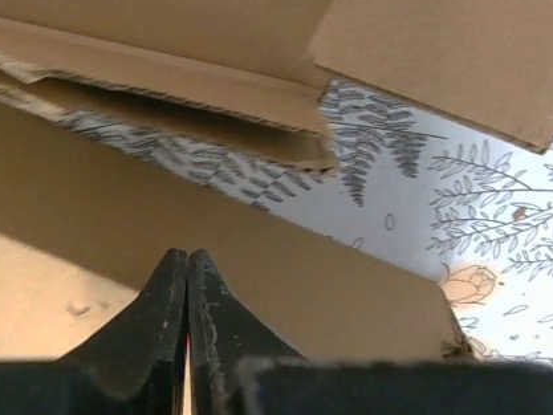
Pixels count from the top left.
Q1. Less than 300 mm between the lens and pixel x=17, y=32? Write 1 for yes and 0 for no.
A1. 1

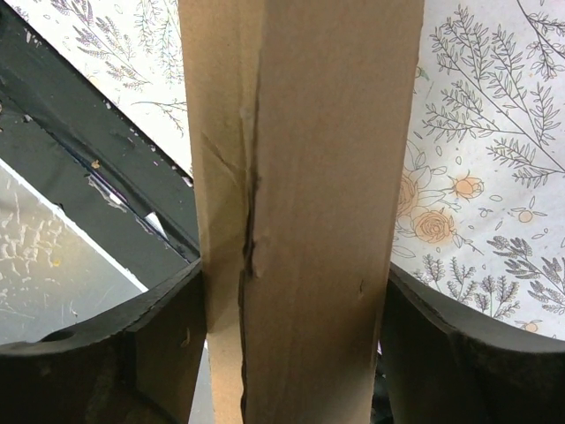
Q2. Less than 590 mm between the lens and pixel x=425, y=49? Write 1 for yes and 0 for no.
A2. 1

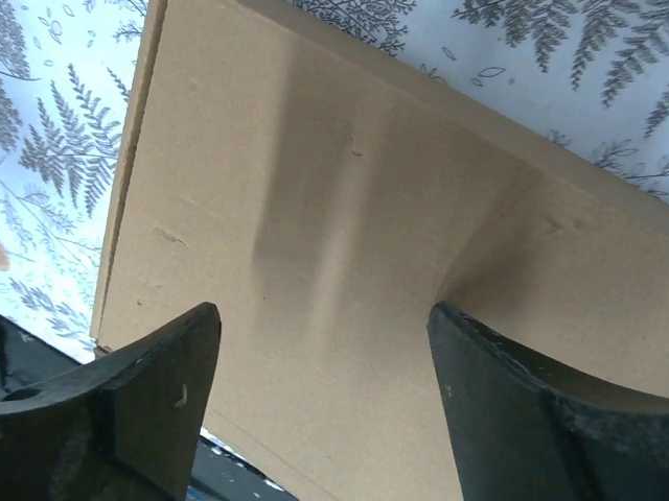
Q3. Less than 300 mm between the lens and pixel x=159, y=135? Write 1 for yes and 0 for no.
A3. 1

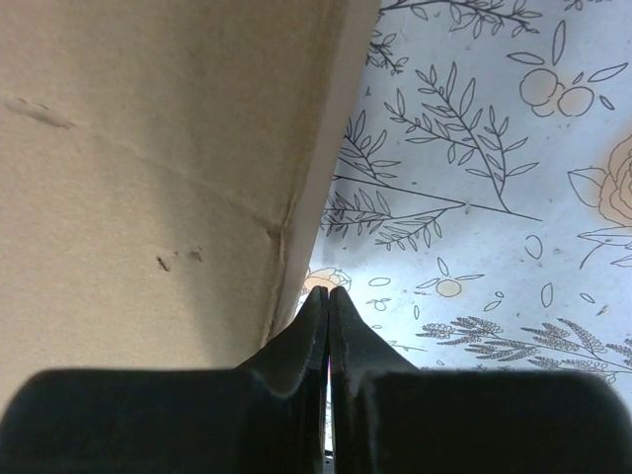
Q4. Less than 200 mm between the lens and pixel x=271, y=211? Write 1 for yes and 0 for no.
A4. 1

